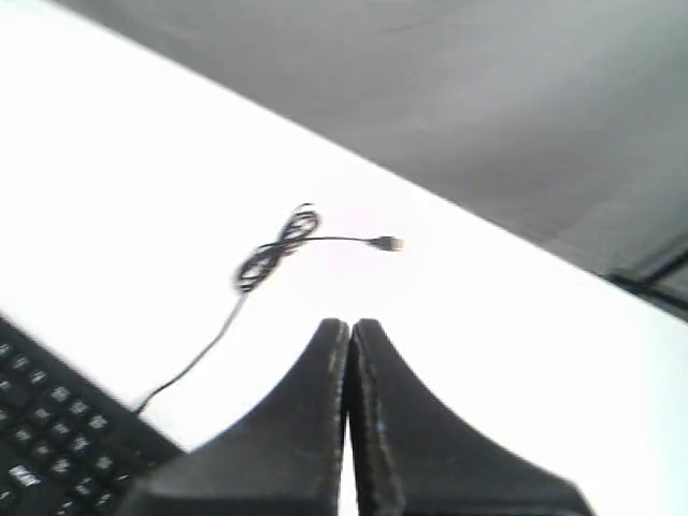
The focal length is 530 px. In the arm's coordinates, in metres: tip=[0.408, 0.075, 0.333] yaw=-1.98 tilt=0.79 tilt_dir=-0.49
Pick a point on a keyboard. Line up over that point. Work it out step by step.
Keyboard: at (75, 450)
Spot straight below the gripper: (299, 456)
Error right in the image: about -0.167 m
Error up in the image: about 0.002 m
Image right, in the arm's axes = (cos(yaw), sin(yaw)) = (cos(-1.98), sin(-1.98)) = (-0.398, -0.917)
Image up, in the arm's axes = (-sin(yaw), cos(yaw)) = (0.917, -0.398)
Move = error right * image right + error up * image up = -0.167 * (-0.398, -0.917) + 0.002 * (0.917, -0.398) = (0.068, 0.152) m
Goal = tip + move = (0.408, 0.075) + (0.068, 0.152) = (0.476, 0.227) m
Length of the move = sqrt(0.068^2 + 0.152^2) = 0.167 m
Lined up already (within 0.02 m)? 0.167 >= 0.02, so no
